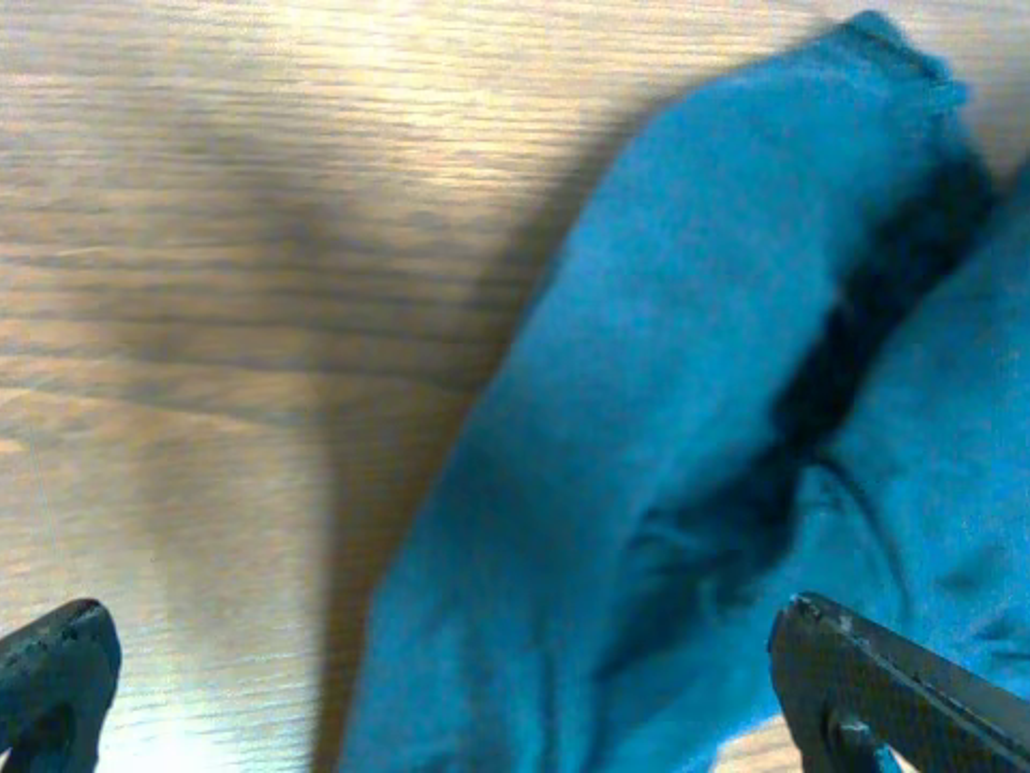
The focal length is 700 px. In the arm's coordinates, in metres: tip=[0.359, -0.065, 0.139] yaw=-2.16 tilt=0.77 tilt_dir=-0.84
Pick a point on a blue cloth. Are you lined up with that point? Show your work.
Blue cloth: pixel (659, 494)
Going straight down, the gripper lands at: (363, 613)
Gap right in the picture ≈ 0.080 m
Gap up in the picture ≈ 0.032 m
Picture right, in the arm's axes = (cos(yaw), sin(yaw)) = (cos(-2.16), sin(-2.16)) = (-0.556, -0.831)
Picture up, in the arm's axes = (-sin(yaw), cos(yaw)) = (0.831, -0.556)
Move = gap right × picture right + gap up × picture up = 0.080 × (-0.556, -0.831) + 0.032 × (0.831, -0.556) = (-0.018, -0.084) m
Target = tip + move = (0.359, -0.065) + (-0.018, -0.084) = (0.341, -0.149) m
Length of the move = √((-0.018)² + (-0.084)²) = 0.086 m
Lined up (within 0.02 m)? 0.086 ≥ 0.02, so no
